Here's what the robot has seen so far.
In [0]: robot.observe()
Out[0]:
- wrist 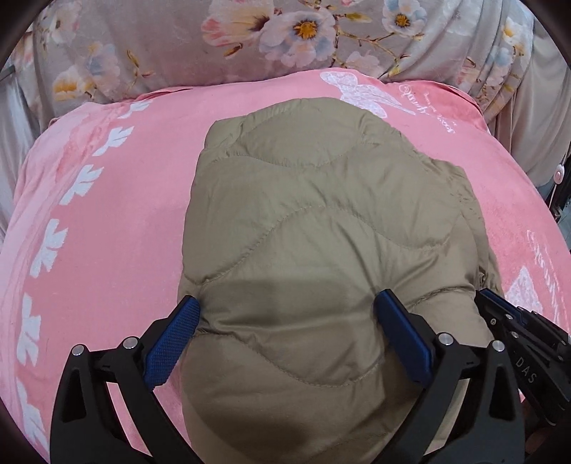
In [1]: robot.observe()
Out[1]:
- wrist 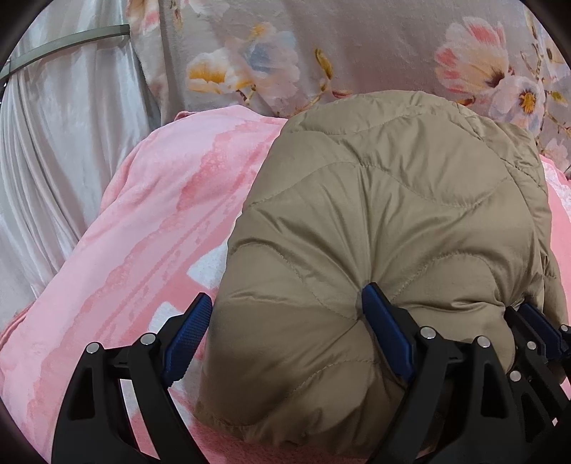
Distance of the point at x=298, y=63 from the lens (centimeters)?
35.1 centimetres
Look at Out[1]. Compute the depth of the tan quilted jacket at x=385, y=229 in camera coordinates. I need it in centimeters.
10.8 centimetres
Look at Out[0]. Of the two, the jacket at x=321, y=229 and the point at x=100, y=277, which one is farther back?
The point at x=100, y=277
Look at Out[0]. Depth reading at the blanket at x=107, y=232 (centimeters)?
21.5 centimetres
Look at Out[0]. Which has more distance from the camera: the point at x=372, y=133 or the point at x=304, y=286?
The point at x=372, y=133
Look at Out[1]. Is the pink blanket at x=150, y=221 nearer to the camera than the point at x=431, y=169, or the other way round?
The point at x=431, y=169
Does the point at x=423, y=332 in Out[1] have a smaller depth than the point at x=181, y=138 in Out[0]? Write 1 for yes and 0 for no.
1
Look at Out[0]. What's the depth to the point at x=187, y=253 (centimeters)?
12.9 centimetres
